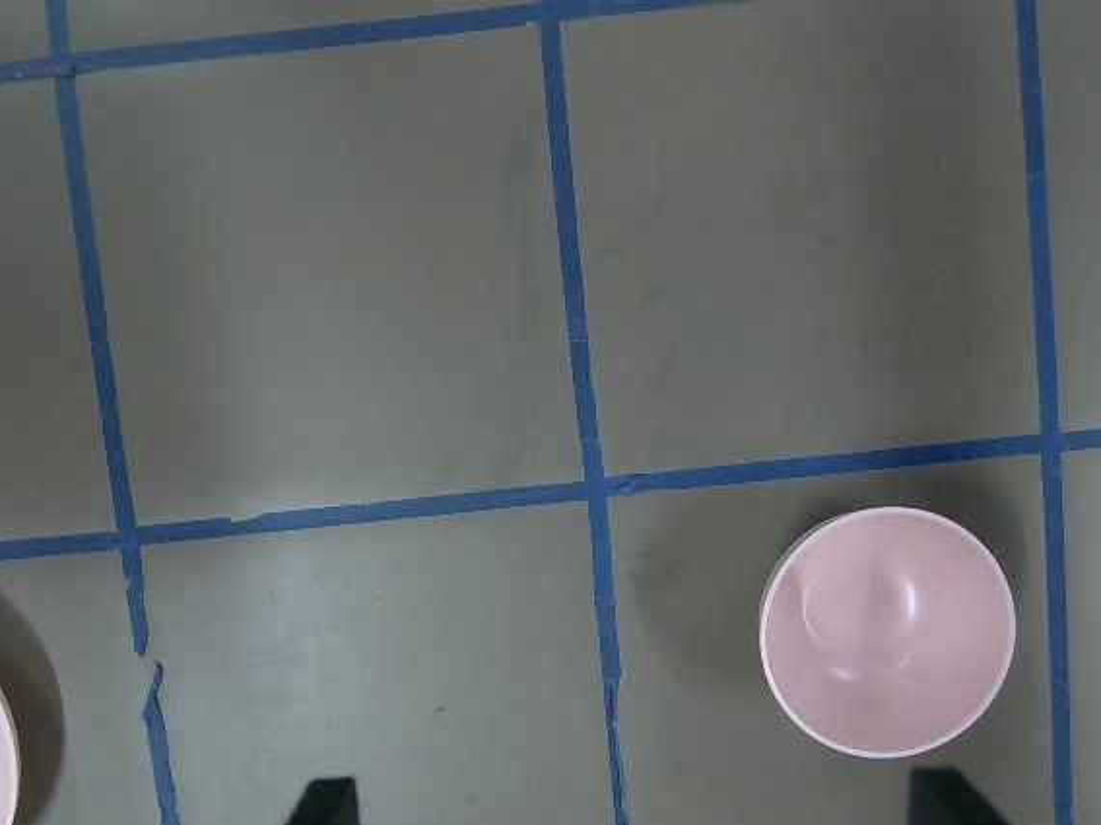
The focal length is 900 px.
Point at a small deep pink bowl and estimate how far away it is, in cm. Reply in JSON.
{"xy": [888, 610], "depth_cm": 47.3}
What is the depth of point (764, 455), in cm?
46.8
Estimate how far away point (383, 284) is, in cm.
45.9
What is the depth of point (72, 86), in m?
0.45
